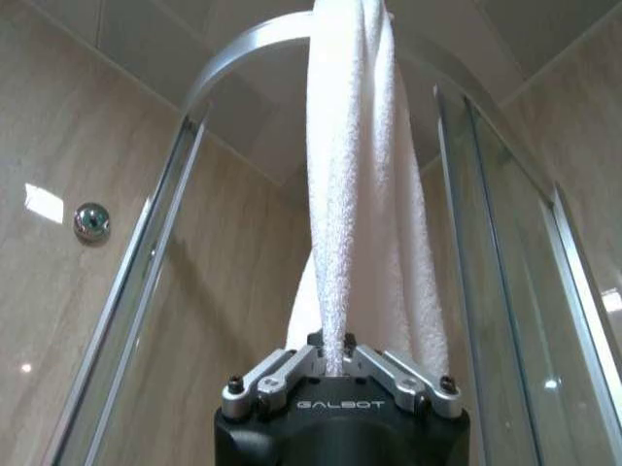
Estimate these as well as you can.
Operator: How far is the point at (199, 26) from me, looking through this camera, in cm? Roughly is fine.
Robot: Roughly 105 cm
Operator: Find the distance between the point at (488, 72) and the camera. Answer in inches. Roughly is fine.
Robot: Roughly 42 in
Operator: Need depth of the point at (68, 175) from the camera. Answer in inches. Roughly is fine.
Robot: Roughly 36 in
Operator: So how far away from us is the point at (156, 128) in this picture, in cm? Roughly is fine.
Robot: Roughly 112 cm
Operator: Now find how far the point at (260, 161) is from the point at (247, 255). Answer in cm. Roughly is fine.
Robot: Roughly 27 cm
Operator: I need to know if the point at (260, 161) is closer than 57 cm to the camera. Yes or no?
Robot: No
